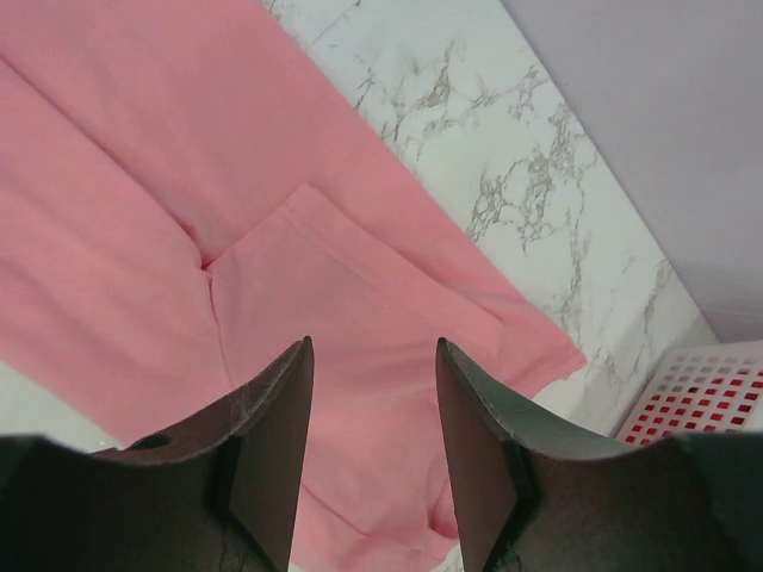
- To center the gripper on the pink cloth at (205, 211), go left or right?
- Left
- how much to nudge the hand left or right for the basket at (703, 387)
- Right 24.3 cm
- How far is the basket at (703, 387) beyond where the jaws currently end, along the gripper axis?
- About 8.2 cm
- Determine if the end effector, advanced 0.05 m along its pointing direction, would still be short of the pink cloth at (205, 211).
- Yes
